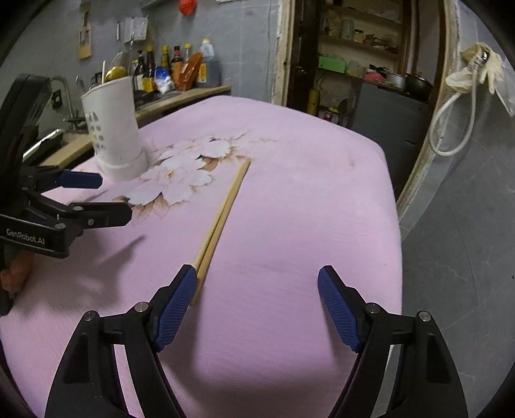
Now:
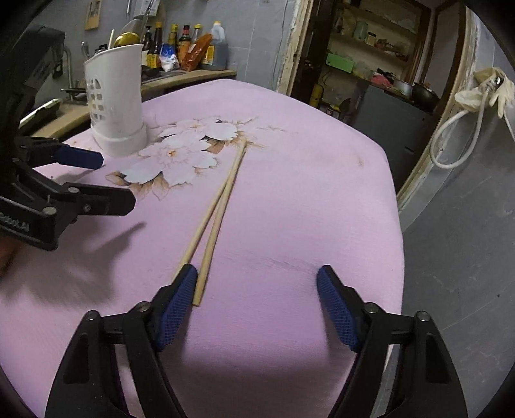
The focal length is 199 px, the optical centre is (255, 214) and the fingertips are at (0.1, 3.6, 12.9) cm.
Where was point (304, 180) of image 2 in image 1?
[296, 187]
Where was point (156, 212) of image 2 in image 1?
[158, 228]
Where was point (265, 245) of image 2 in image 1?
[260, 250]
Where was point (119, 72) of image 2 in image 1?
[113, 104]
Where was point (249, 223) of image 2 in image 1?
[244, 231]
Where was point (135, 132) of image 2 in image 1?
[135, 158]
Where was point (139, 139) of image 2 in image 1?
[139, 164]
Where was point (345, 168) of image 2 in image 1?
[340, 171]
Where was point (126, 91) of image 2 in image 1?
[122, 121]
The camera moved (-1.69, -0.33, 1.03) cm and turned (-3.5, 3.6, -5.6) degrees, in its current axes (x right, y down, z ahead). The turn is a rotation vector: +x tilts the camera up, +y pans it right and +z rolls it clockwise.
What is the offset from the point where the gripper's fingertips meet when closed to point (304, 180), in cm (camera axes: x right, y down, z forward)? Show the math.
Same point in image 1: (296, 187)
Lens distortion: small
Without the rotation = (296, 187) rotated by (3.5, -3.6, 5.6) degrees = (286, 178)
Disparity in x = 286 - 304 = -18 px
Pixels from centre = 286 - 255 = 31 px
Depth = (focal length * move right - pixels from centre * move ahead) / disparity = (199 * (-1.69) - 31 * 1.03) / (-18) = (-336.31 - 31.93) / (-18) = -368.24 / (-18) = 20.5 cm
Right of the camera ~ 5.2 cm
Down from the camera ~ -3.6 cm
From the fingertips = (right, down, depth) - fingertips = (5.2, -3.6, 20.5) - (0.1, 3.6, 12.9) = (5.1, -7.2, 7.6) cm
Is that point where the fingertips would close? no
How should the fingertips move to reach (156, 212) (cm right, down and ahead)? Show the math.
Same point in image 1: (158, 228)
Lens distortion: too large to triangulate
Depth by eye ~ 14.4 cm
Right of the camera ~ -7.8 cm
Down from the camera ~ -0.2 cm
From the fingertips = (right, down, depth) - fingertips = (-7.8, -0.2, 14.4) - (0.1, 3.6, 12.9) = (-7.9, -3.8, 1.5) cm
Is that point where the fingertips would close? no
